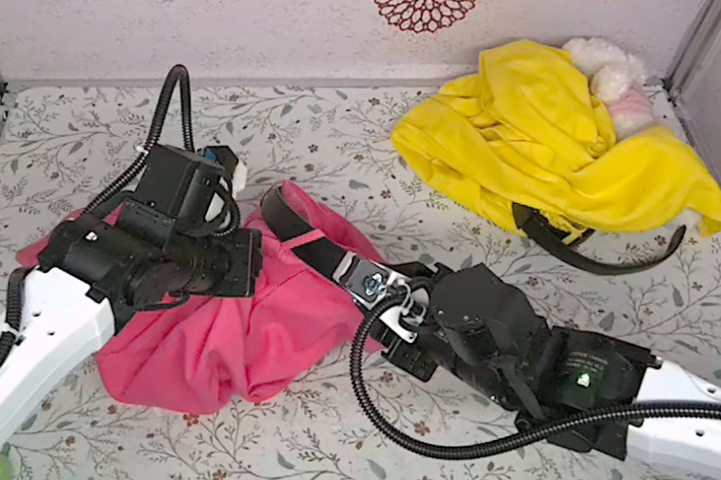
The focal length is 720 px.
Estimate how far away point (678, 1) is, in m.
1.167
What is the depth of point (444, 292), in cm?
56.3
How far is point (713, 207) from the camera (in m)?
0.961
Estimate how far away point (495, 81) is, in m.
1.082
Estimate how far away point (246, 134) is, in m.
1.167
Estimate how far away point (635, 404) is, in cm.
50.6
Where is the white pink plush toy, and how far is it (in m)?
(617, 76), 1.025 m
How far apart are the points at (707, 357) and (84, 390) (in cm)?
79.5
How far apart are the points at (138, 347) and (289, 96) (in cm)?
51.9
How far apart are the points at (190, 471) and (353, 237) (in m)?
0.346
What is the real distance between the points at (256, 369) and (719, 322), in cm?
62.0
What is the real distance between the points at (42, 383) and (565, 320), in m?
0.707
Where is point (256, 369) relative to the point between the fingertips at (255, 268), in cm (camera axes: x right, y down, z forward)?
-0.1, 12.1, 3.4
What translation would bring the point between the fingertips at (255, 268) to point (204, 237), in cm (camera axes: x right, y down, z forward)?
-3.8, -4.9, -12.5
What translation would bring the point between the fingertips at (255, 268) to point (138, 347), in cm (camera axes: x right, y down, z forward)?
-14.1, 10.2, 5.8
